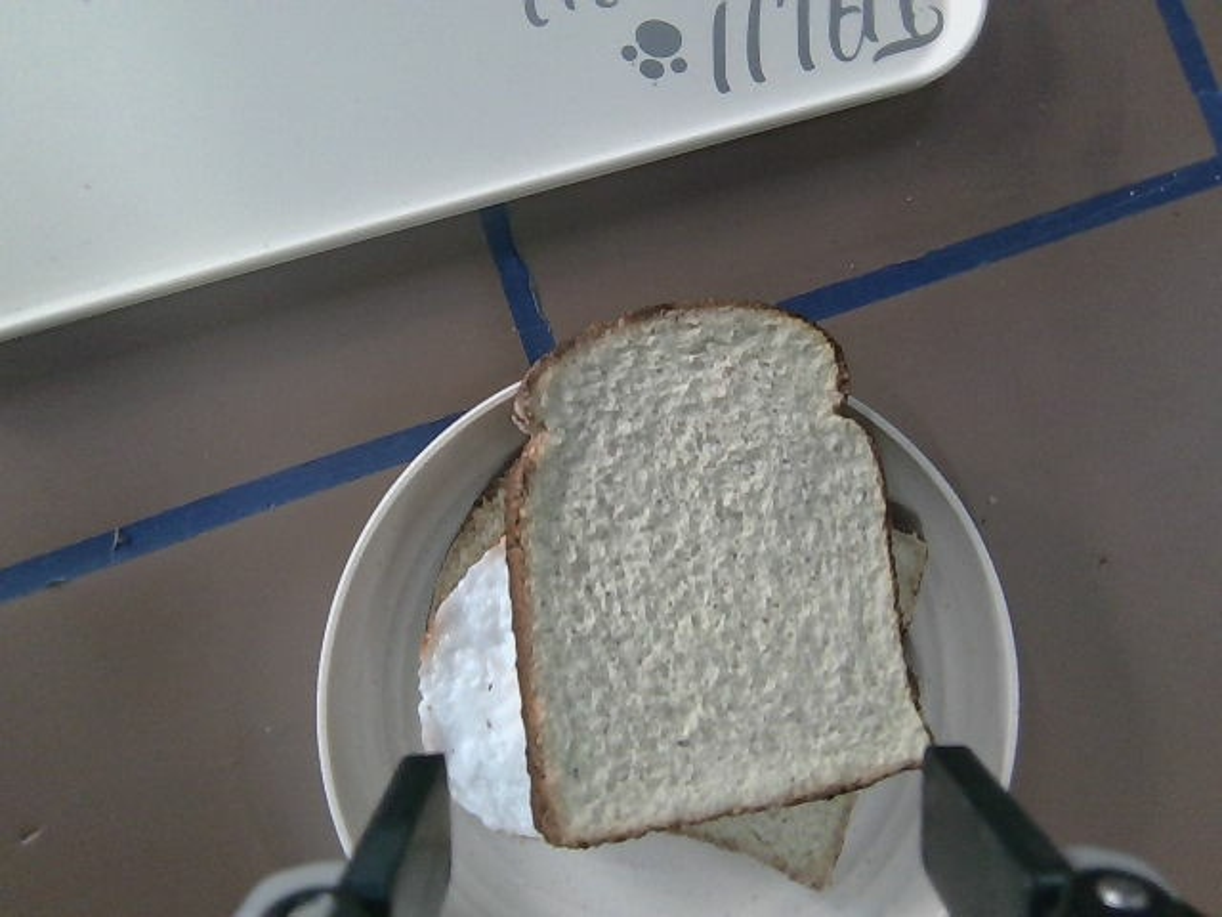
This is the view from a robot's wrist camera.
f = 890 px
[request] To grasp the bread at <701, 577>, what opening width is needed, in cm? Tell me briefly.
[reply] The bread at <701, 577> has a width of 10.1 cm.
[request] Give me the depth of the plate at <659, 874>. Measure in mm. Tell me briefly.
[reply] From the viewpoint of this photo, the plate at <659, 874> is 269 mm away.
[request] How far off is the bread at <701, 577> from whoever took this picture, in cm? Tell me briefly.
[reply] From the viewpoint of this photo, the bread at <701, 577> is 23.4 cm away.
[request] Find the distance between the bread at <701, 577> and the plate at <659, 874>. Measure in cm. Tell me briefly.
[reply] The bread at <701, 577> and the plate at <659, 874> sit about 10.1 cm from each other.
